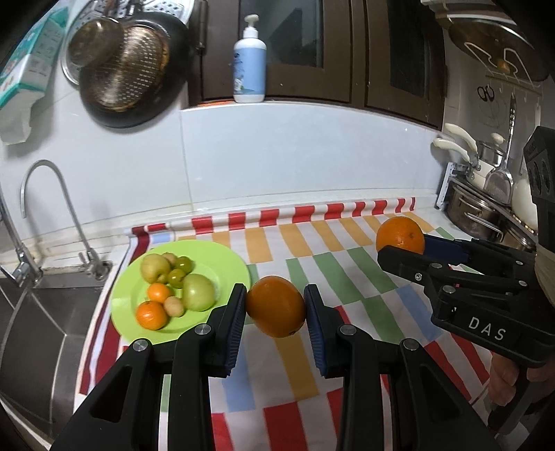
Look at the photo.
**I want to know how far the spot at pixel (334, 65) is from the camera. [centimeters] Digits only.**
35.8

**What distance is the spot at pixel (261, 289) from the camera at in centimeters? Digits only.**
10.9

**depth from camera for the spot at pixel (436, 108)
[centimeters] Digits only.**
45.1

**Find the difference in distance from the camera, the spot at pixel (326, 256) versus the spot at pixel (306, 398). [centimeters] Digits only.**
19.5

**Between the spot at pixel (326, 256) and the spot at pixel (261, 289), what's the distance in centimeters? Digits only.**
27.7

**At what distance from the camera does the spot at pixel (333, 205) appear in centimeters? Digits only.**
45.5

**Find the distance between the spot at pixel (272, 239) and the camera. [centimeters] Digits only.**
40.8

